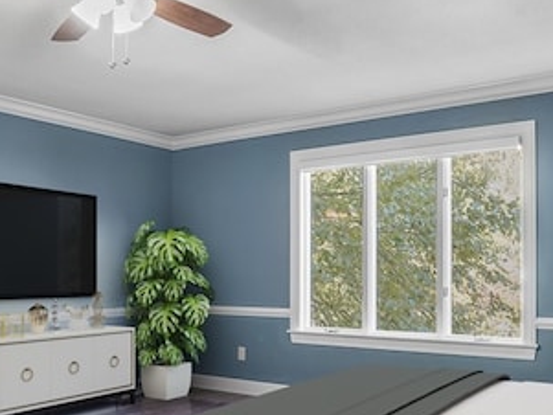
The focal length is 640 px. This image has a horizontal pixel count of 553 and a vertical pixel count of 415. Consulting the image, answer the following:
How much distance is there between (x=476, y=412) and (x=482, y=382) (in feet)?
1.98

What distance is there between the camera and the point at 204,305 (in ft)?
18.9

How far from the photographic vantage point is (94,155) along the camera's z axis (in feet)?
19.1

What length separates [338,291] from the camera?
5608mm

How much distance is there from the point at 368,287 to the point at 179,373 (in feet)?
6.21

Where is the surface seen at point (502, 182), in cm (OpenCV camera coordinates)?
(168, -17, 496)

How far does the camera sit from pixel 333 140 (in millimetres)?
5668

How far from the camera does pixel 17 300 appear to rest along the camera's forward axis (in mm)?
4993

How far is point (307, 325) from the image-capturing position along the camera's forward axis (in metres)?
5.72

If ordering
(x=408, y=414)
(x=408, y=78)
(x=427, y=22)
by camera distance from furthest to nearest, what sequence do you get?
(x=408, y=78), (x=427, y=22), (x=408, y=414)

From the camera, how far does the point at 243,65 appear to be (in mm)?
4320

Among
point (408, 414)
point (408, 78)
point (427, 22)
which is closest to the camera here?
point (408, 414)

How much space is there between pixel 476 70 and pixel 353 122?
126cm

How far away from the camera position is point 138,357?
18.7 ft

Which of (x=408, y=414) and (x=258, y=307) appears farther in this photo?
(x=258, y=307)

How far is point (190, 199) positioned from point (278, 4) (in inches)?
133

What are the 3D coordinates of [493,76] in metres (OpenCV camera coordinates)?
(1.50, -0.89, 4.69)

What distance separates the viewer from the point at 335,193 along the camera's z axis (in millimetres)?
5711

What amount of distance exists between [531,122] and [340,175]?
158 cm

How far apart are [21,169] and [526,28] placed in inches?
148

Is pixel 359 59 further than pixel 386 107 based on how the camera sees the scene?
No

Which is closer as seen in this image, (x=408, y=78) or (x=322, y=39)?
(x=322, y=39)

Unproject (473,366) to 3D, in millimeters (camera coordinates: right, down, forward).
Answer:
(1482, 1211, 4854)
